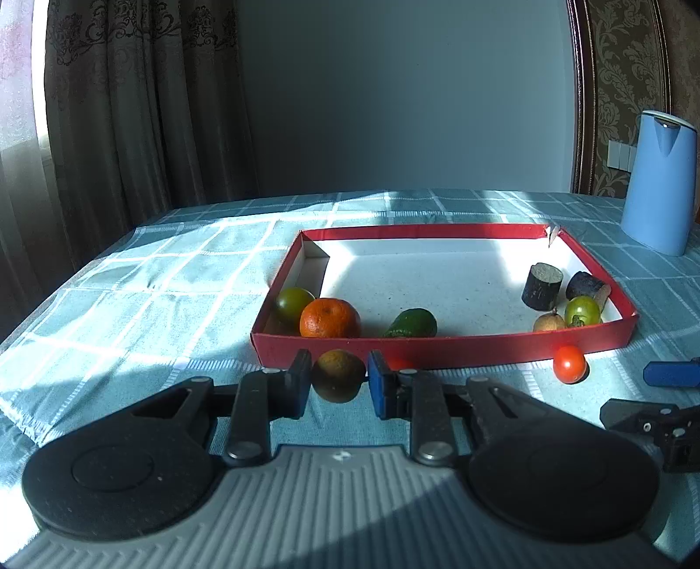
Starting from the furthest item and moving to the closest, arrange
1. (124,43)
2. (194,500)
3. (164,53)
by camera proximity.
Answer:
(164,53)
(124,43)
(194,500)

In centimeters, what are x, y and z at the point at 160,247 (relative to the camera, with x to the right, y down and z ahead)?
(-28.8, -4.8, 46.3)

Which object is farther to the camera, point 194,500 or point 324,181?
point 324,181

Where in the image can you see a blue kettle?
(659, 212)

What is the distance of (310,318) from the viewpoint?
0.745ft

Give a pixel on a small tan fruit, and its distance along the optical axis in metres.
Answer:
[549,322], 0.210 metres

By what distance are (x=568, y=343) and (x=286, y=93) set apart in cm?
124.3

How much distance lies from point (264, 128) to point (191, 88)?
35.5 centimetres

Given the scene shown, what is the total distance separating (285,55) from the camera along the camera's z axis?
102.8cm

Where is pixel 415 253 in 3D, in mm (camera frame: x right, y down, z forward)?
(85, -28, 368)

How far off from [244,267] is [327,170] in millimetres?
937

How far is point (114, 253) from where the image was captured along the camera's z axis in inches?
18.55

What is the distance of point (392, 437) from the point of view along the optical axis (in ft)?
0.57

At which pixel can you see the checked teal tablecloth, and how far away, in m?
(152, 307), 0.311 m

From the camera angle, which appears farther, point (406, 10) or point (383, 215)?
point (406, 10)

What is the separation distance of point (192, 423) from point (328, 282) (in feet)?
0.86

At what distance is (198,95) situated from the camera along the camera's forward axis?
3.177ft

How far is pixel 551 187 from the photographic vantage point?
95.2cm

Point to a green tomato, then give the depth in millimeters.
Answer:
(294, 303), 254 millimeters

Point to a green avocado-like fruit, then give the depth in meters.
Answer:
(411, 323), 0.219 meters

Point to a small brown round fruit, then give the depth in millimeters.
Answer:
[339, 380], 125 millimeters

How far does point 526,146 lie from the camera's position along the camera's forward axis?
36.31 inches

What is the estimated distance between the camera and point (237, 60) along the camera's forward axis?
1.06 metres
